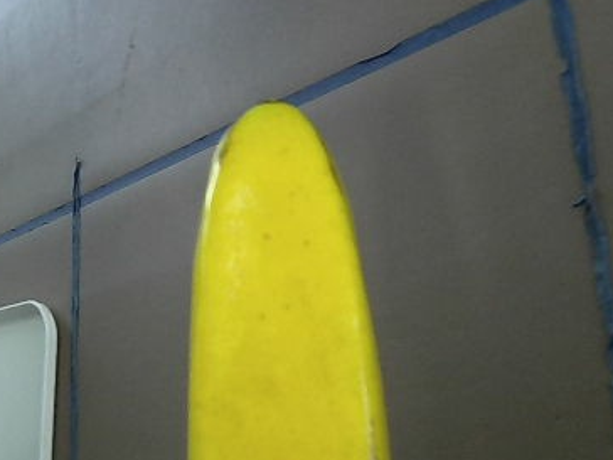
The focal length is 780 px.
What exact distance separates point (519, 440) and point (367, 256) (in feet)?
0.41

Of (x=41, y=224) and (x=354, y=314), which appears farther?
(x=41, y=224)

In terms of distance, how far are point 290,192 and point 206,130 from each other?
1.308 feet

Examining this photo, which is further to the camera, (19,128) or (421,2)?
(19,128)

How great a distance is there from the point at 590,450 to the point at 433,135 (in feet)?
0.56

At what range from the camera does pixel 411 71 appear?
0.43 m

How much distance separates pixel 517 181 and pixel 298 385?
0.904 feet

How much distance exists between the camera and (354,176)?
44.7cm

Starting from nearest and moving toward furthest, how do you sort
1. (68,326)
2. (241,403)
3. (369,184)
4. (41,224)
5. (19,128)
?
(241,403) < (369,184) < (68,326) < (41,224) < (19,128)

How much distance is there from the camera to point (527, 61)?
39.2 centimetres

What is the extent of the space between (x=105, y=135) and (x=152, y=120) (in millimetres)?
60

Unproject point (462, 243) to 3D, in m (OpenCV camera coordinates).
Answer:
(0.076, 0.007, 0.394)

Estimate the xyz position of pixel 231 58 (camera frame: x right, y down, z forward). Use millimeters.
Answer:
(-51, -117, 536)

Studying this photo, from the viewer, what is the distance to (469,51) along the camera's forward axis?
414 millimetres

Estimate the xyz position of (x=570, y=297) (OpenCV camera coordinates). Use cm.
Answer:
(11.5, 3.0, 35.5)

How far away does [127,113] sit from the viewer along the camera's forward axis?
0.61 m

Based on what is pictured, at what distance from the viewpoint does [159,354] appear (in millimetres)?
526

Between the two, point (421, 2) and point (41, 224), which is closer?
point (421, 2)

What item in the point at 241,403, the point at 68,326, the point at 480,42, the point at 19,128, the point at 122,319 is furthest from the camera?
the point at 19,128

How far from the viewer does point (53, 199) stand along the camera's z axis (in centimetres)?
65.6

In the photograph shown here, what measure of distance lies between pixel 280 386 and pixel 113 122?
1.708 ft

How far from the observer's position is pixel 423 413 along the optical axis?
0.39 meters

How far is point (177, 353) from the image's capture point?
1.689 feet
